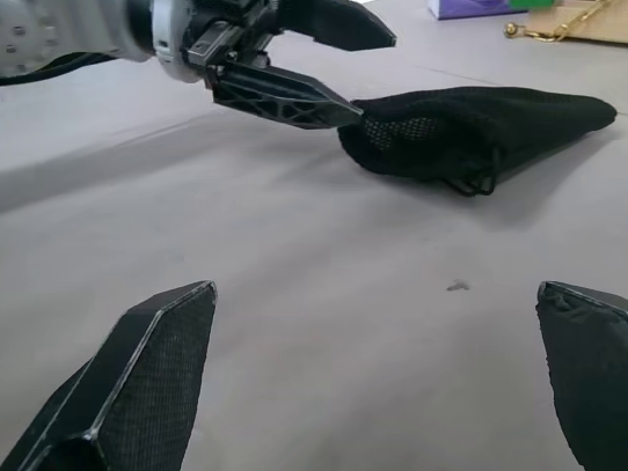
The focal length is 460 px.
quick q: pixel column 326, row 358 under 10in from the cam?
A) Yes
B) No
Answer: A
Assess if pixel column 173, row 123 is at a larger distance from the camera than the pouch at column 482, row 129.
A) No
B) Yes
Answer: B
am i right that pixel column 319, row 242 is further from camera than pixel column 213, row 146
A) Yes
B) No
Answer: B
